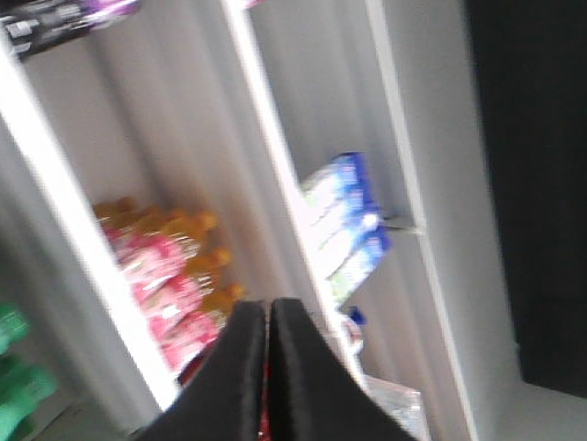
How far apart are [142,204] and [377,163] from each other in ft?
1.370

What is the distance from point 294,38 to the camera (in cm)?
97.8

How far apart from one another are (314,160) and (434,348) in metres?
0.468

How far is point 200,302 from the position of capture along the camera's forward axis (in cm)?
87.8

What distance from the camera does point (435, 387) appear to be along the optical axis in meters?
1.291

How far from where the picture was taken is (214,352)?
3.60 inches

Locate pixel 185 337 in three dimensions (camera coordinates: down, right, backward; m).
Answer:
(0.168, -0.156, -0.830)

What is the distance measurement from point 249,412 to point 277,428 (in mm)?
21

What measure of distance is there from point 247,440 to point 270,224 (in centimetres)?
77.3

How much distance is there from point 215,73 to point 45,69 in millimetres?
324

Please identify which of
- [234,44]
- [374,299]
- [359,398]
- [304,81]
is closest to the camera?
[359,398]

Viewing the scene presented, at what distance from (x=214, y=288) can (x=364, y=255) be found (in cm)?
26.2

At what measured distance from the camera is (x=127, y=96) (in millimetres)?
910

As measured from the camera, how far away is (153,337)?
786mm

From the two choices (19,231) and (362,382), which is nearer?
(19,231)

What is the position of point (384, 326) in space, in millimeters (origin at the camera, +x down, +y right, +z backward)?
(230, 196, -1267)

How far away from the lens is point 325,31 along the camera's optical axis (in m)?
0.931

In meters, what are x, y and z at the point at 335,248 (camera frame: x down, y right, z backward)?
(0.046, 0.068, -0.929)

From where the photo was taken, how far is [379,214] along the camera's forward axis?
1049 mm

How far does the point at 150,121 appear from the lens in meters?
0.901

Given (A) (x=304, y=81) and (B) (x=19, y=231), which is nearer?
(B) (x=19, y=231)

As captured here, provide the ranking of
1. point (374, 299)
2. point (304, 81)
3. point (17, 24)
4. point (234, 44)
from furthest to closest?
point (374, 299), point (304, 81), point (234, 44), point (17, 24)

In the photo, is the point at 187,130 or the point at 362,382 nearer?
the point at 187,130
